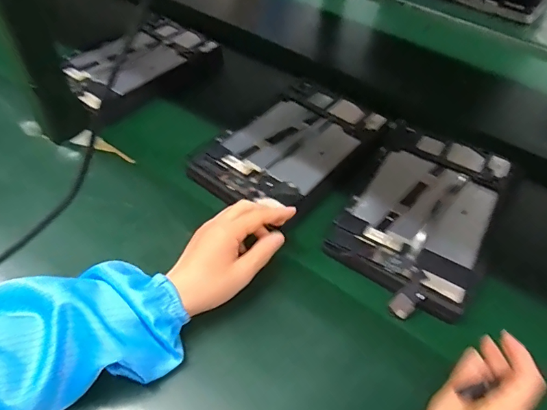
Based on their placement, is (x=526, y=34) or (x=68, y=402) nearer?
(x=68, y=402)

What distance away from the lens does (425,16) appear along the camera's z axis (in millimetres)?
902

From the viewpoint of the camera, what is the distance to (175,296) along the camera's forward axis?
384 millimetres

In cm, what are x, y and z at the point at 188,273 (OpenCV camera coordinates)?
(-7.6, 6.2, 39.3)

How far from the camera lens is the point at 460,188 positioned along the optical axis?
1.675ft

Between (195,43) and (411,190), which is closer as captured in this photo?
(411,190)

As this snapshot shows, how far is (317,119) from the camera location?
59.0 cm

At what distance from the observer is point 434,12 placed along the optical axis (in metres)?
0.89

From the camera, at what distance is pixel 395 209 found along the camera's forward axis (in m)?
0.50

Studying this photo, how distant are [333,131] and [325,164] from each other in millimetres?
60

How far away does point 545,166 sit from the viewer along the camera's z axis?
53.1 centimetres

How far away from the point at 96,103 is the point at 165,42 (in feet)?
0.50

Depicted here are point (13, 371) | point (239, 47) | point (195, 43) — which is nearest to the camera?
point (13, 371)

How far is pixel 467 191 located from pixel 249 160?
0.847ft

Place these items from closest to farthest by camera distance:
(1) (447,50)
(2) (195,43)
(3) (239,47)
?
(2) (195,43)
(3) (239,47)
(1) (447,50)

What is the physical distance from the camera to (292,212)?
1.446 feet

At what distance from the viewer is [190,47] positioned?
70.0cm

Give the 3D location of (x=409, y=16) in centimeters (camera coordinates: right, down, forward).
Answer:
(28.4, -39.2, 91.5)

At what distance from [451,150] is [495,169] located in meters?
0.06

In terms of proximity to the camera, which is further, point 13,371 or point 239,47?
point 239,47

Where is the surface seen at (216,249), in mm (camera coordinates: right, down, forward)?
(-51, 40, 395)

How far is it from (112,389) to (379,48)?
2.947 feet

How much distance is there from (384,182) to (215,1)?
3.823 ft
